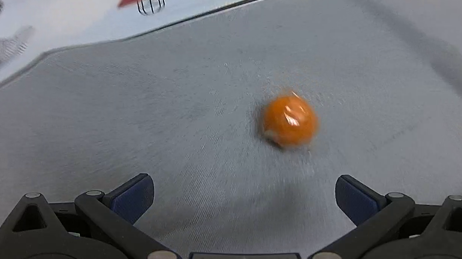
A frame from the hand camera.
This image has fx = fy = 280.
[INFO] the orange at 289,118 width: 4 cm
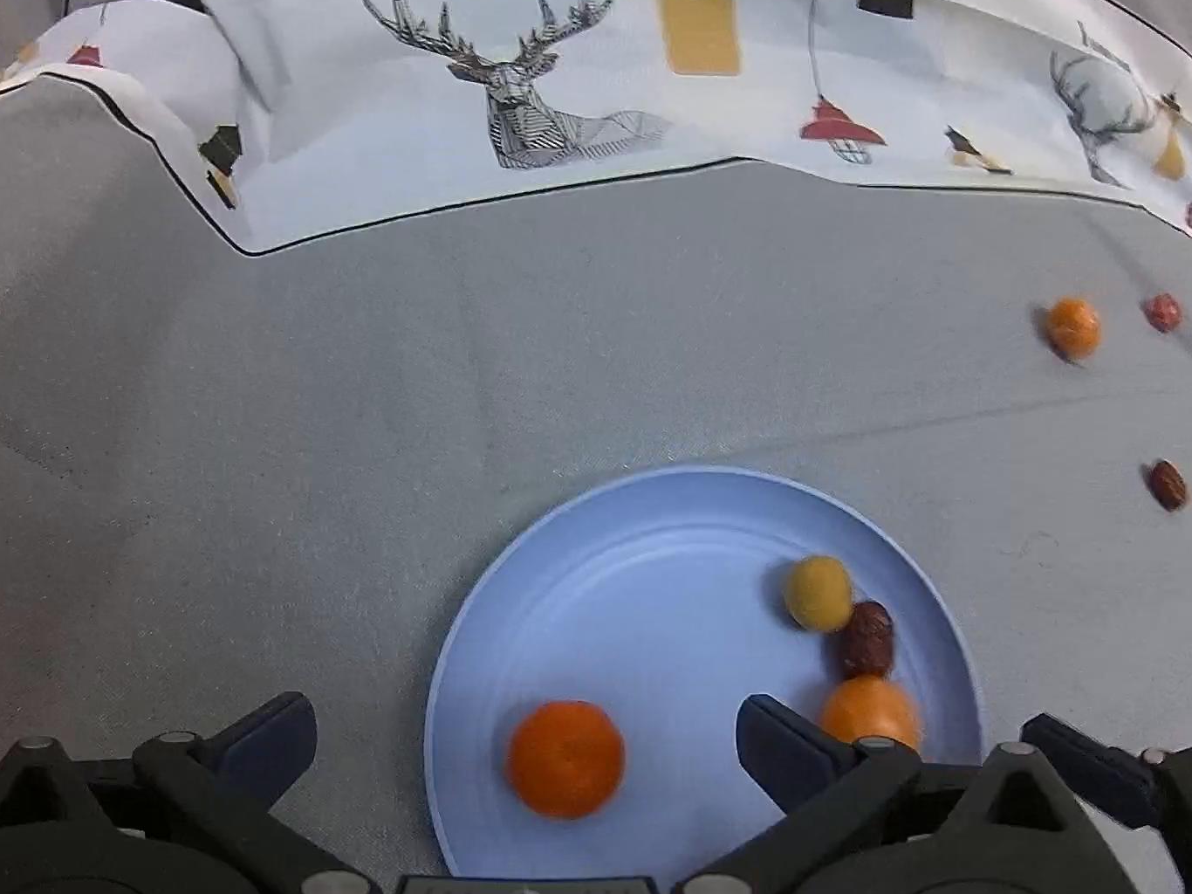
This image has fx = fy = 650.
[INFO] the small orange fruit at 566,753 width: 4 cm
